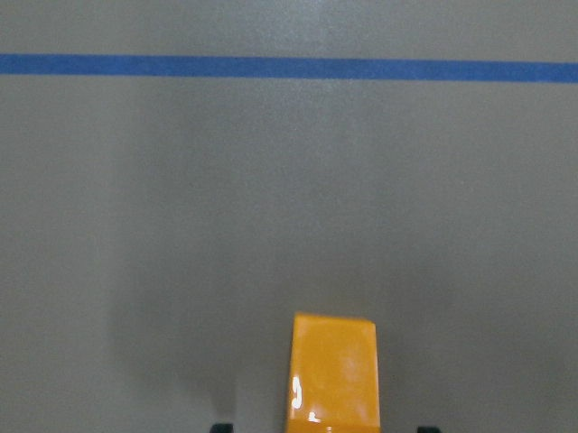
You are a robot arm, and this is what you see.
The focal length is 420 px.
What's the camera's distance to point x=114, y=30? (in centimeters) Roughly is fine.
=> approx. 19 cm
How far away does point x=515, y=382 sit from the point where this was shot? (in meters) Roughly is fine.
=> approx. 0.18 m
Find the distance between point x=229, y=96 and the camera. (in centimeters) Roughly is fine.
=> approx. 19 cm
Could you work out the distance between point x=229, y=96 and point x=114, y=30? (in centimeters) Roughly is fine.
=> approx. 6 cm
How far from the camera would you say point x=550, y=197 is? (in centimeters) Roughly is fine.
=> approx. 19 cm
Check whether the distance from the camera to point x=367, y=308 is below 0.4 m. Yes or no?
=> yes
